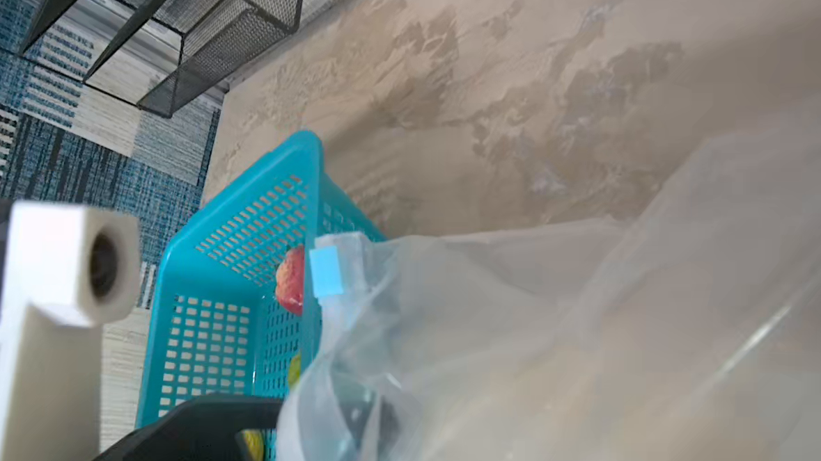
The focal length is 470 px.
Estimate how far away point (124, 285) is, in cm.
14.9
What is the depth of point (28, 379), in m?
0.126
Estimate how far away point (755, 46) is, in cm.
22.5
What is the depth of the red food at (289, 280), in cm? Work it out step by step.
True span ≈ 4.7 cm
Edges: (289, 310), (290, 250)
Span in pixels = √((290 − 289)² + (310 − 250)²) = 60 px
Distance = focal length × true span / span in pixels = 470 × 4.7 / 60 = 36.8 cm
